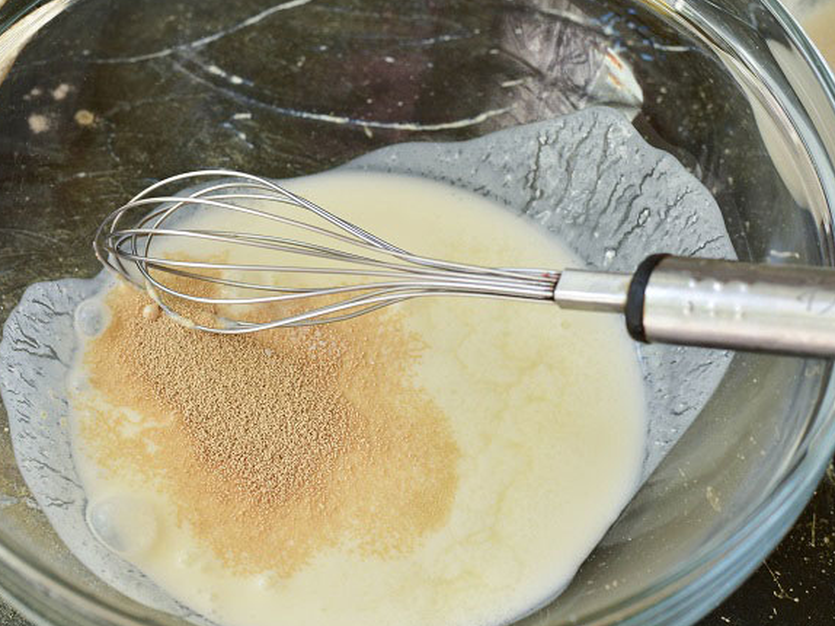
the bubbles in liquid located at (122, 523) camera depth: 463 mm.
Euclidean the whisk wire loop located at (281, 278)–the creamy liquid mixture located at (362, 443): 67 mm.
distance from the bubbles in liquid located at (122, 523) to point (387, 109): 154 mm.
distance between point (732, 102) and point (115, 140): 181 mm.
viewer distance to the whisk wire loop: 508 mm.
